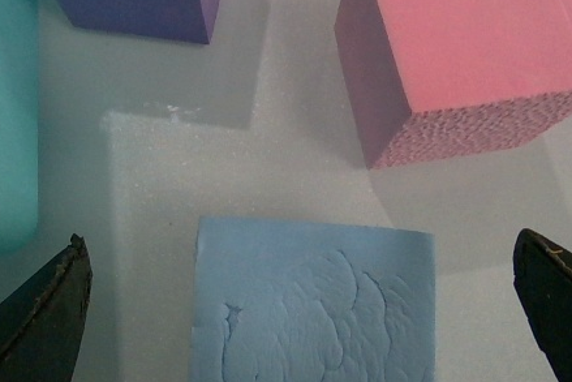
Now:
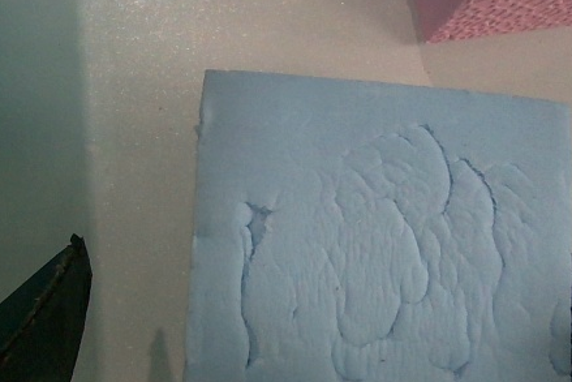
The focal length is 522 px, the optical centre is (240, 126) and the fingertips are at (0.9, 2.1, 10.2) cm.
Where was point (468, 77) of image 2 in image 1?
[403, 193]
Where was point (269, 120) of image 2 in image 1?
[239, 249]
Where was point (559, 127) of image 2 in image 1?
[427, 250]
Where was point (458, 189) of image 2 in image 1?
[361, 292]
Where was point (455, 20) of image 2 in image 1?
[385, 157]
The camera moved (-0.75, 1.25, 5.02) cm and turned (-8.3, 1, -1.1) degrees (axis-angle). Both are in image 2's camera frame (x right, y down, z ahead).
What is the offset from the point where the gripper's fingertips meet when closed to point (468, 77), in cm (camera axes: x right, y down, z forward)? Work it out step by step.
In image 1: (403, 193)
Lens distortion: small
Corrected for the turn = (403, 193) rotated by (8.3, -1, 1.1) degrees = (391, 120)
Disparity in x = 391 − 468 = -77 px
Pixels from centre = 391 − 240 = 151 px
Depth = (focal length × move right − pixels from centre × move ahead) / disparity = (522 × (-0.75) − 151 × 5.02) / (-77) = (-391.5 − 758.02) / (-77) = -1149.52 / (-77) = 14.9 cm
Right of the camera = (x − centre x) × depth / focal length = (468 − 240) × 14.9 / 522 = 6.5 cm
Down from the camera = (y − centre y) × depth / focal length = (77 − 126) × 14.9 / 522 = -1.4 cm
Offset = (right, down, depth) − fingertips = (6.5, -1.4, 14.9) − (0.9, 2.1, 10.2) = (5.6, -3.5, 4.7) cm
Between the fingers? no
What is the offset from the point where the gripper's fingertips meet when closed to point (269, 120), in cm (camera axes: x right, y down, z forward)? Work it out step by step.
In image 1: (239, 249)
Lens distortion: small
Corrected for the turn = (239, 249) rotated by (8.3, -1, 1.1) degrees = (228, 171)
Disparity in y = 171 − 120 = 51 px
Pixels from centre = 171 − 126 = 45 px
Depth = (focal length × move down − pixels from centre × move ahead) / disparity = (522 × 1.25 − 45 × 5.02) / 51 = (652.5 − 225.9) / 51 = 426.6 / 51 = 8.4 cm
Right of the camera = (x − centre x) × depth / focal length = (269 − 240) × 8.4 / 522 = 0.5 cm
Down from the camera = (y − centre y) × depth / focal length = (120 − 126) × 8.4 / 522 = -0.1 cm
Offset = (right, down, depth) − fingertips = (0.5, -0.1, 8.4) − (0.9, 2.1, 10.2) = (-0.4, -2.2, -1.8) cm
Between the fingers? no
